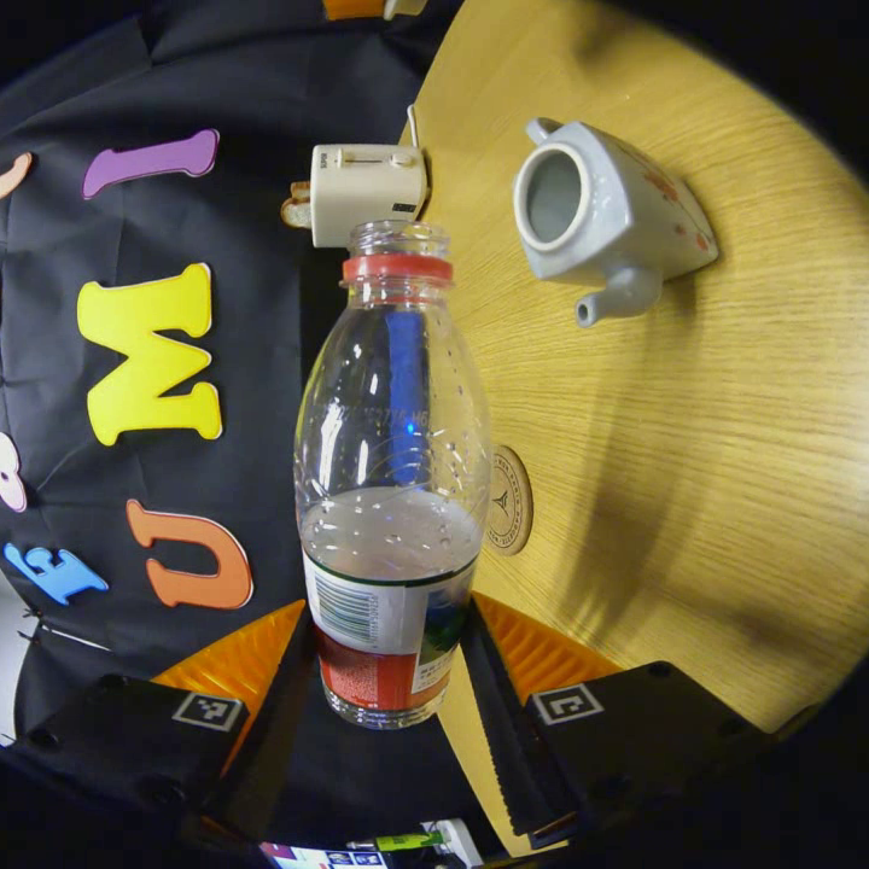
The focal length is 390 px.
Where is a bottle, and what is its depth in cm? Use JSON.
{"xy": [396, 412], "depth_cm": 9.7}
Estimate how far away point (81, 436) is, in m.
0.602
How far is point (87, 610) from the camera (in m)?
0.731
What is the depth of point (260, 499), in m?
0.658
